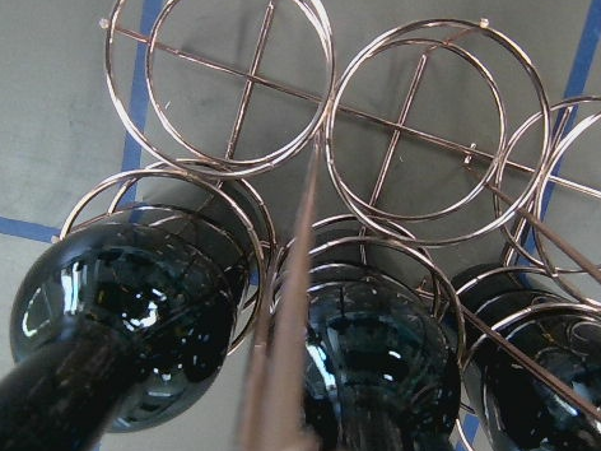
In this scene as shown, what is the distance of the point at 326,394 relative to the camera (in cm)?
17.6

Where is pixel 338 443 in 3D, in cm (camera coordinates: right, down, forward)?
(1.0, 5.5, 14.7)

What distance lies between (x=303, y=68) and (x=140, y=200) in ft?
0.396

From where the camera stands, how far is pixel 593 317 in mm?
255

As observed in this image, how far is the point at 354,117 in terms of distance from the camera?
0.332 meters

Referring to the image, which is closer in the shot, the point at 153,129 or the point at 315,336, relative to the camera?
the point at 315,336

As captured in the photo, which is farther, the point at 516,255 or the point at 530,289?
the point at 516,255

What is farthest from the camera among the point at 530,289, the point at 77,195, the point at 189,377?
the point at 77,195

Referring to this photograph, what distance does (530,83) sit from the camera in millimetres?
322

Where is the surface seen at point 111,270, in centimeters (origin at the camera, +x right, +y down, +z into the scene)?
(-5.9, 1.4, 18.5)

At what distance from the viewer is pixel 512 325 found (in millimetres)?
257

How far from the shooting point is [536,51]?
319mm

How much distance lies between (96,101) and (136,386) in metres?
0.219

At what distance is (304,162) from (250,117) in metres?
0.039

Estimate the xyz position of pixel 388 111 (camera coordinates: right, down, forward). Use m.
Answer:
(0.049, -0.064, 0.330)

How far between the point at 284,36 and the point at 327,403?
8.65 inches

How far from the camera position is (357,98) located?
330 mm

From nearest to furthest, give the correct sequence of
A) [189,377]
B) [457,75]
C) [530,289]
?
[189,377] < [530,289] < [457,75]

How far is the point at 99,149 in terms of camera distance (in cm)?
34.4

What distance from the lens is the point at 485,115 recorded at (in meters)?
0.327

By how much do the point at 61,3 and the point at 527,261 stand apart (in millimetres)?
298

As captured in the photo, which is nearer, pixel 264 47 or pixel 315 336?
pixel 315 336

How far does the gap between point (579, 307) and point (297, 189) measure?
16.2cm
